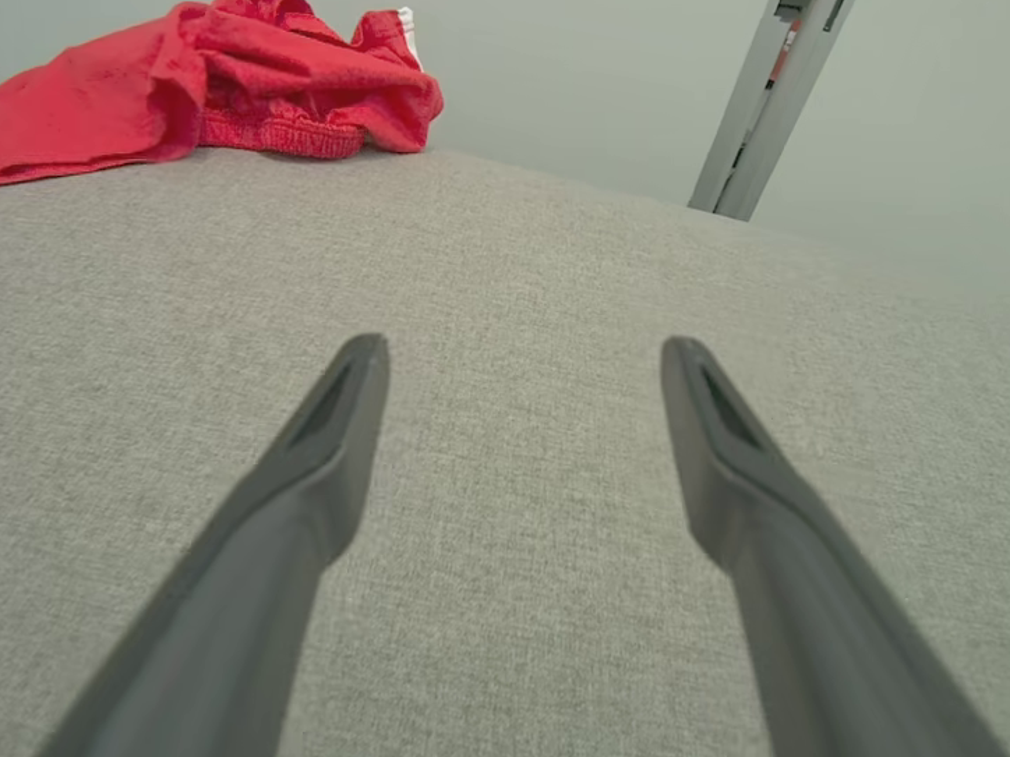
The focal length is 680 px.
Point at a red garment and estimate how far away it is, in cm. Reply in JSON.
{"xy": [228, 74], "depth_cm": 37.7}
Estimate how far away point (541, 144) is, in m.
0.742
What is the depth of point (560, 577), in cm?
20.5
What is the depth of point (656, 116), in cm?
72.0
